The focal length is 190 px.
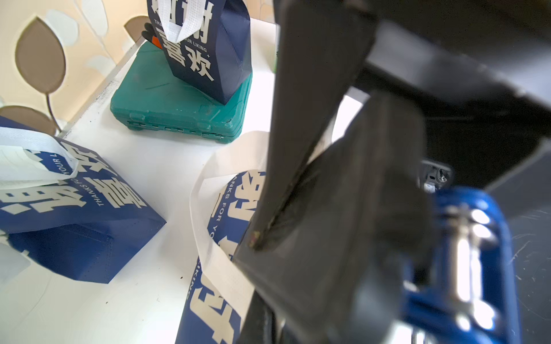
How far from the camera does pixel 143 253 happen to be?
1.029ft

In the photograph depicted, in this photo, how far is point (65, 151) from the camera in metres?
0.24

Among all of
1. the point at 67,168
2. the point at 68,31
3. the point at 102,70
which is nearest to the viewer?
the point at 67,168

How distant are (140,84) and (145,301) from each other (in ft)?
1.16

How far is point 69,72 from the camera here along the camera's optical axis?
386 millimetres

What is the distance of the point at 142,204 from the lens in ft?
0.99

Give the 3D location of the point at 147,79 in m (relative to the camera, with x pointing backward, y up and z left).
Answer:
(-0.374, 0.168, 0.249)

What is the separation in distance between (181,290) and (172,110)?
0.944 ft

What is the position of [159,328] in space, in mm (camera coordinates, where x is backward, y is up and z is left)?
(-279, -214, 169)

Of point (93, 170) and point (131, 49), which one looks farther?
point (131, 49)

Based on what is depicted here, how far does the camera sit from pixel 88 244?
240 millimetres

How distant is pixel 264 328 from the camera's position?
6.2 cm

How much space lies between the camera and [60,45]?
36.5cm

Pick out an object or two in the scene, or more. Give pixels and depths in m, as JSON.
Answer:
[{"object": "small navy bag", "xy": [205, 50], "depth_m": 0.275}, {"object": "green case", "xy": [178, 110], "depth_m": 0.354}]

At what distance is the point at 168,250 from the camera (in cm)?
31.8

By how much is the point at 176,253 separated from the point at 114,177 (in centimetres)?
14.9

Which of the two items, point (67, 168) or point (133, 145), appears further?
point (133, 145)

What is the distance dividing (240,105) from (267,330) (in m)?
0.36
